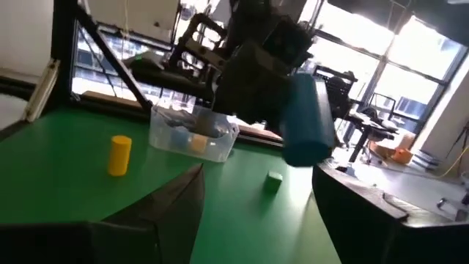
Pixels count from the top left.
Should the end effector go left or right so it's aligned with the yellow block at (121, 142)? Left for the yellow block at (121, 142).
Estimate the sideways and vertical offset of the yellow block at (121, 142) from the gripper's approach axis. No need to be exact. It's 0.20 m left and 0.09 m down in the gripper's frame.
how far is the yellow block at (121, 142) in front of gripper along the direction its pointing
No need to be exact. Something like 0.25 m.
